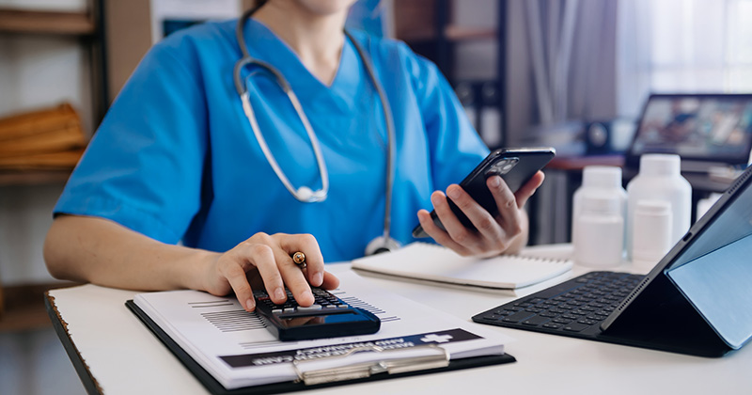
Need to know how long the smartphone @ column 495, row 165 is before moving on. [cm]
Answer: 15.0
What size is the notebook page along its longest edge (cm)?
Answer: 21.5
Before the grasp: does the stethoscope fit within a 30 centimetres grip aperture?
Answer: yes
How far is the smartphone @ column 495, row 165 from me, looking through this camera (cm)?
Answer: 91.1
